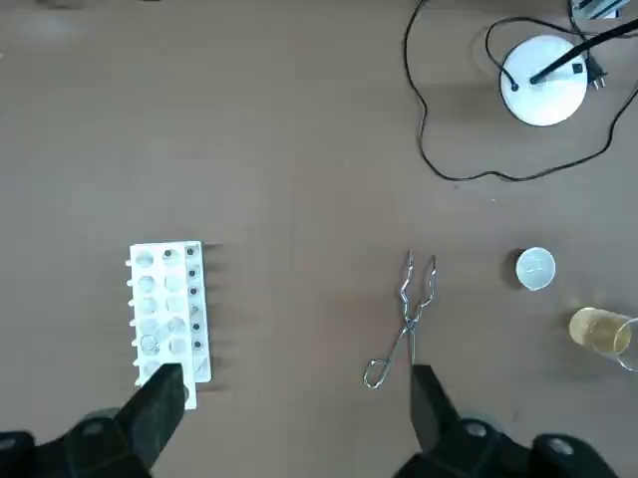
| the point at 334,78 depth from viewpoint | 59.5 centimetres |
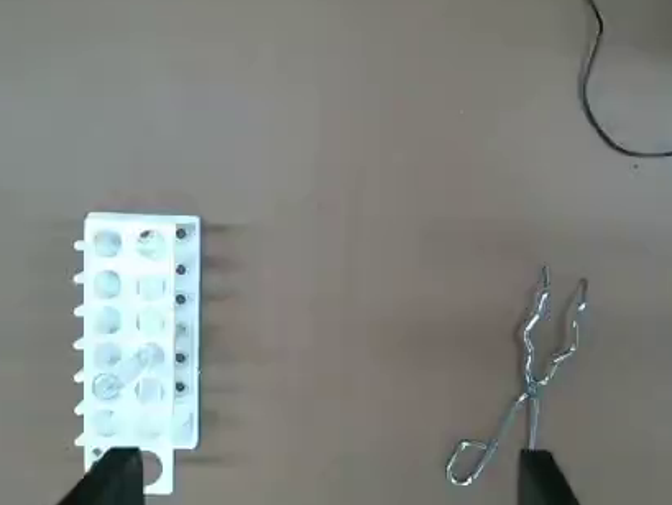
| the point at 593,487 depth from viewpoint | 62.2 centimetres |
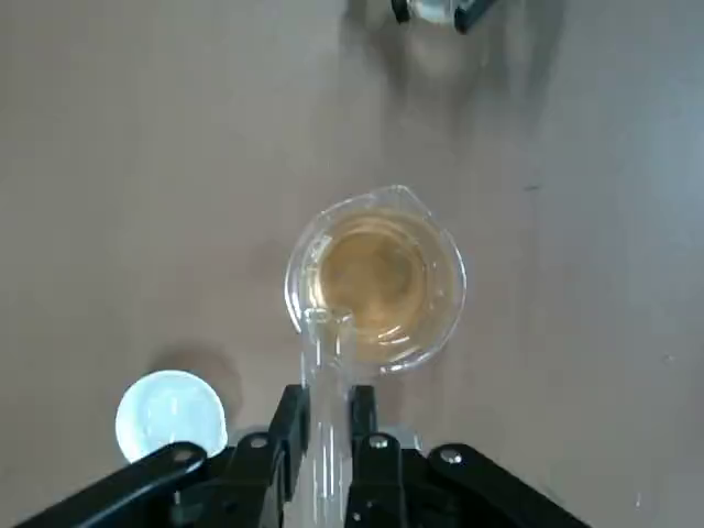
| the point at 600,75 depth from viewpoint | 28.3 centimetres |
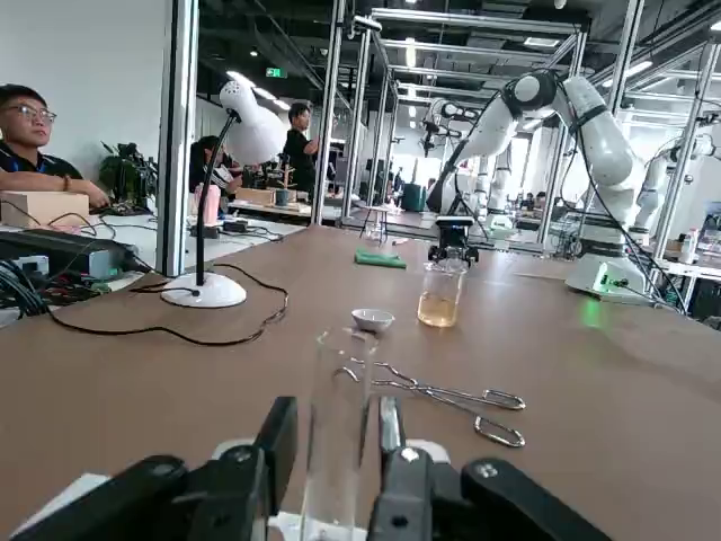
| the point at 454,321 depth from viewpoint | 77.4 centimetres |
